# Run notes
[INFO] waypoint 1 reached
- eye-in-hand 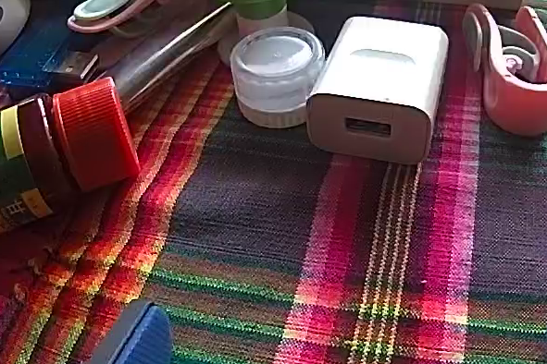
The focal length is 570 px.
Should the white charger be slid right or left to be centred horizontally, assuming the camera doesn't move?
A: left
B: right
A

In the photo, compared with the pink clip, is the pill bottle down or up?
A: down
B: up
A

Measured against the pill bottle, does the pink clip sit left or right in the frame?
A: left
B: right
B

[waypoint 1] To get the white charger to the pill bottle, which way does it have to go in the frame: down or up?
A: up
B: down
B

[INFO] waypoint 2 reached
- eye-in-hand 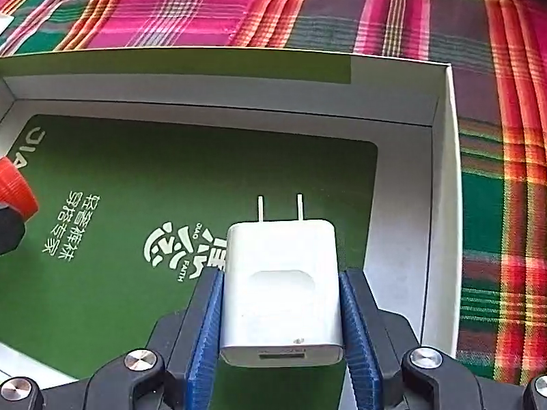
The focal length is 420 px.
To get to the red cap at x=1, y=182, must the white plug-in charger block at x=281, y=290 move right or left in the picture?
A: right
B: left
B

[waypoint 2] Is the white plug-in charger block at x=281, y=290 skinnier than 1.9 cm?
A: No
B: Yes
A

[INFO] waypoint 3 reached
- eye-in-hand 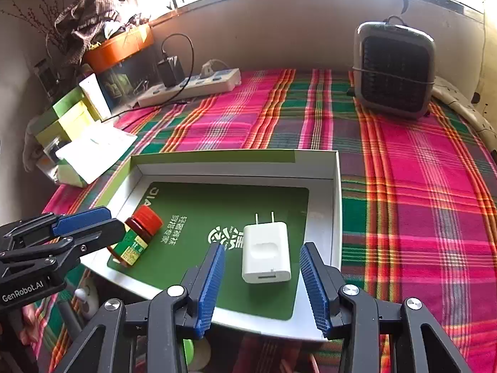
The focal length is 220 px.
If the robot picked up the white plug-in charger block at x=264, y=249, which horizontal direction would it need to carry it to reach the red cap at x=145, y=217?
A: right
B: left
B

